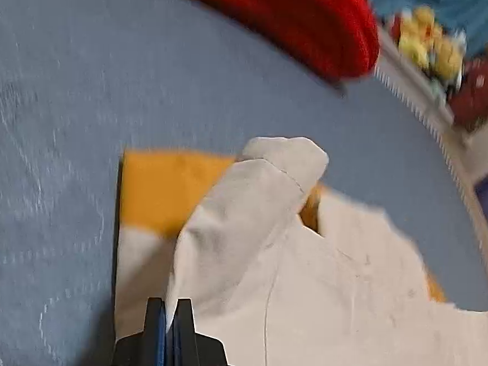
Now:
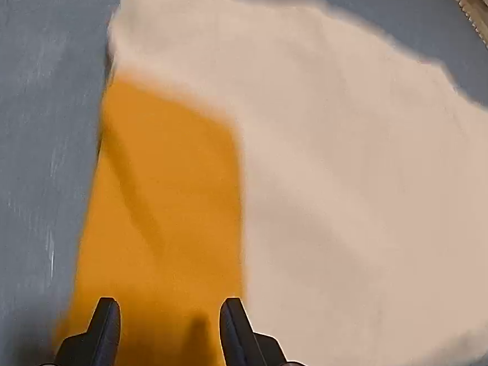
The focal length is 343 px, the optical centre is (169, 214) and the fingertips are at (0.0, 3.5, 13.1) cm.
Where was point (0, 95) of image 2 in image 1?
out of view
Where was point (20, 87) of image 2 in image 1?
[18, 212]
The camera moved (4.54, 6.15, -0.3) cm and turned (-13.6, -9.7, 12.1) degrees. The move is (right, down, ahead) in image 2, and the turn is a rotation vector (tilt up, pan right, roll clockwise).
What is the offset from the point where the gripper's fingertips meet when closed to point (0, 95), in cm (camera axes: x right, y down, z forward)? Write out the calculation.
Match in image 1: out of view, so can't triangulate
Depth ≈ 22.9 cm
Right of the camera ≈ -12.9 cm
Down from the camera ≈ -9.1 cm
From the fingertips = (right, down, depth) − fingertips = (-12.9, -9.1, 22.9) − (0.0, 3.5, 13.1) = (-12.9, -12.6, 9.8) cm
Would closing now pinch that exact spot? no
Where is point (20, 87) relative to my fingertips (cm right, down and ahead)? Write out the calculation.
Match in image 1: (18, 212)
Lens distortion: too large to triangulate
Depth ≈ 23.5 cm
Right of the camera ≈ -11.6 cm
Down from the camera ≈ -9.8 cm
From the fingertips = (right, down, depth) − fingertips = (-11.6, -9.8, 23.5) − (0.0, 3.5, 13.1) = (-11.6, -13.3, 10.4) cm
Would closing now pinch that exact spot? no
